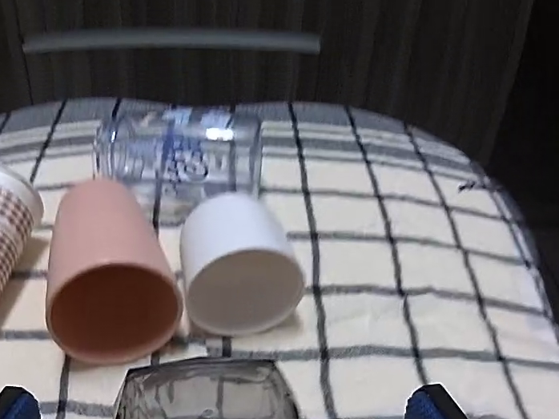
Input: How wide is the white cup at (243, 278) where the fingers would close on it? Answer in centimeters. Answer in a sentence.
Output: From the image, the width of the white cup at (243, 278) is estimated at 6.0 centimeters.
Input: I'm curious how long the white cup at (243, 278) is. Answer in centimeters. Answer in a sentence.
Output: Tip to tip, the white cup at (243, 278) measures about 8.4 centimeters.
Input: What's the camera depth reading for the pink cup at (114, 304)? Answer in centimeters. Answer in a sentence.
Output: The camera sees the pink cup at (114, 304) at a depth of 28.0 centimeters.
